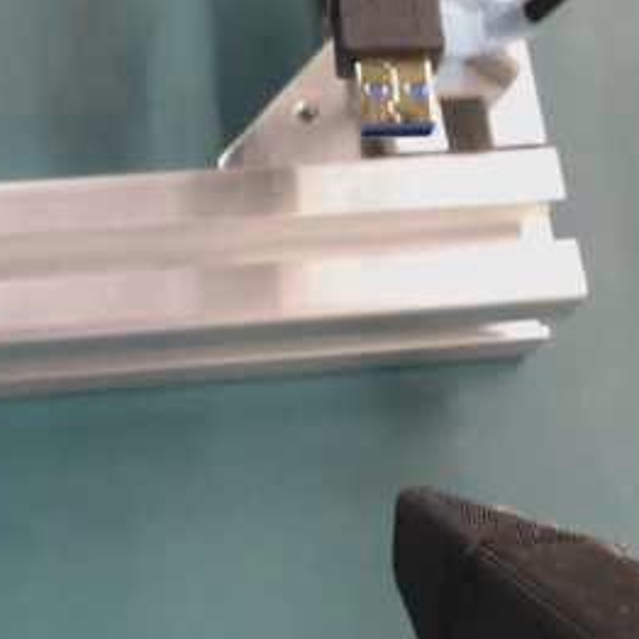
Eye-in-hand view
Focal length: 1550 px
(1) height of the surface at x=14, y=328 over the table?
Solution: 3.1 centimetres.
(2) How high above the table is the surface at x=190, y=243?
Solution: 2.7 centimetres.
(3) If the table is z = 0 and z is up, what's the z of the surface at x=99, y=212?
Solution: 3.0 centimetres.
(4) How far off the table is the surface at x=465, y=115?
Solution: 3.0 centimetres.
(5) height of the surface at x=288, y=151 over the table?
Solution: 2.5 centimetres.
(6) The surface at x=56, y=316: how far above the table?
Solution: 3.1 centimetres.
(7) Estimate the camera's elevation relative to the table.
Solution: 27.0 centimetres.
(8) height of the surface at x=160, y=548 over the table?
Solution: 0.0 centimetres.
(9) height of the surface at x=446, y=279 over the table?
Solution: 3.0 centimetres.
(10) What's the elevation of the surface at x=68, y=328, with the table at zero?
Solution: 3.1 centimetres.
